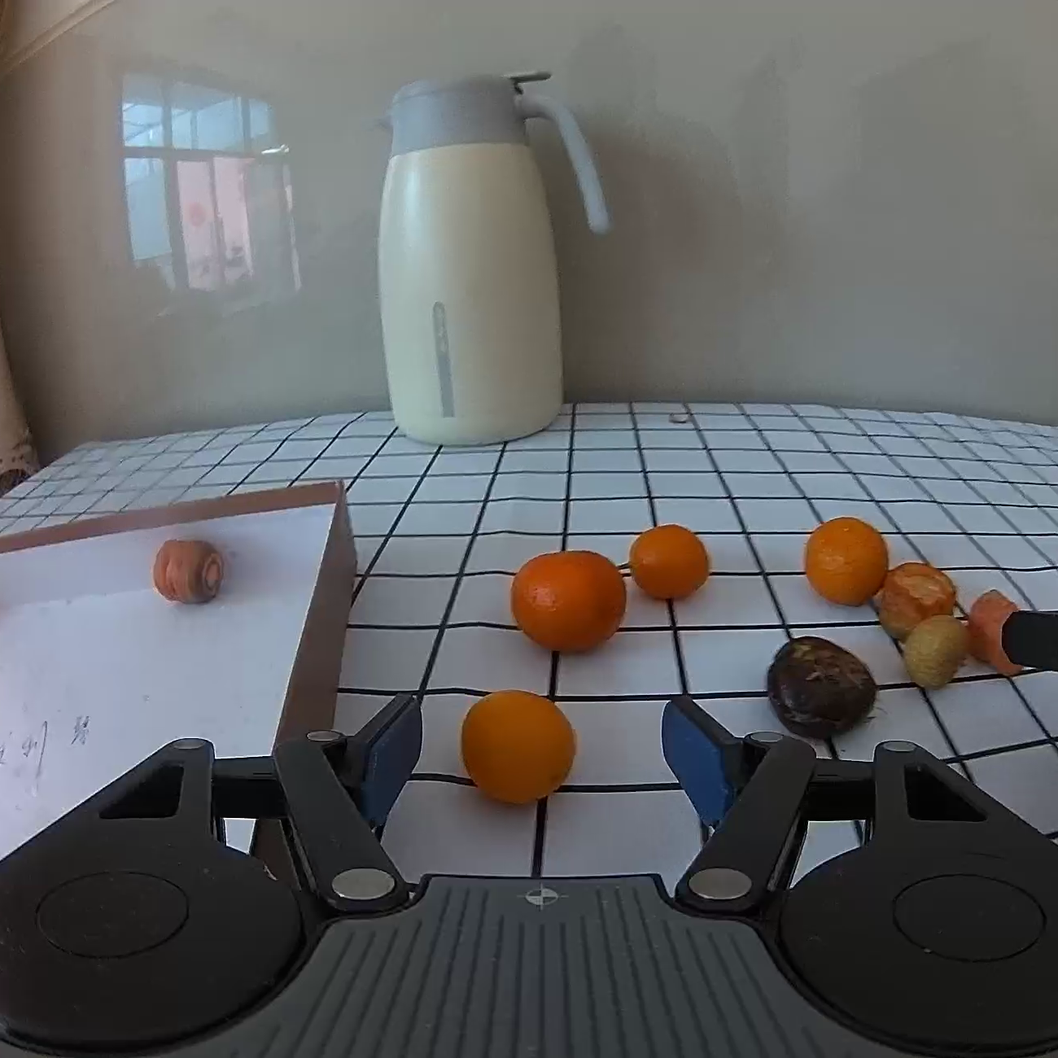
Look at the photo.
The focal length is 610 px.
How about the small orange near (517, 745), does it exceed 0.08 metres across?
no
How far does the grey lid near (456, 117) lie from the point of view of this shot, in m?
0.324
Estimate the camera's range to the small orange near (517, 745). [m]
0.163
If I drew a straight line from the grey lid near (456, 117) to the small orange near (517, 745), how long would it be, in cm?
38.6
